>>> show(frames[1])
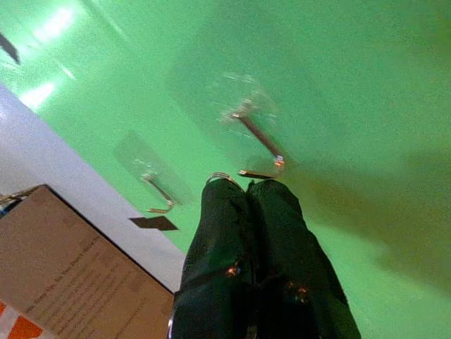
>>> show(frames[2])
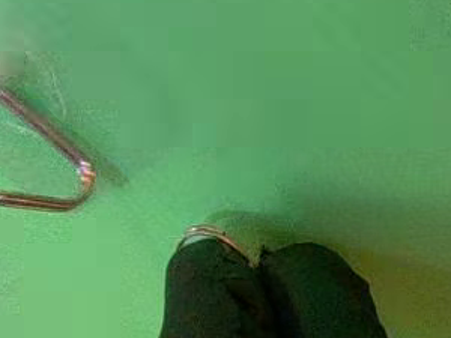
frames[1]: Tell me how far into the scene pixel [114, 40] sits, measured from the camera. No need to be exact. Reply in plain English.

It's roughly 12 cm from the lens.

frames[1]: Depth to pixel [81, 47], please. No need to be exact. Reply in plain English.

Close to 14 cm.

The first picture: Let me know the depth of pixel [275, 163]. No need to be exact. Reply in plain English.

Looks like 11 cm.

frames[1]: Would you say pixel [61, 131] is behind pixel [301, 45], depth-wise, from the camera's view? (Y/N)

Y

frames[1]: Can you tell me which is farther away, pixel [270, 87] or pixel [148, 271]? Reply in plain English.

Probably pixel [148, 271].

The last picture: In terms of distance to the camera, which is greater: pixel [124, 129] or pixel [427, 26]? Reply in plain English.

Pixel [124, 129].

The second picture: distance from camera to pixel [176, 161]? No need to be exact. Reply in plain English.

It's about 11 cm away.

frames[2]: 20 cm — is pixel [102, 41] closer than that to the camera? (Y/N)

Y

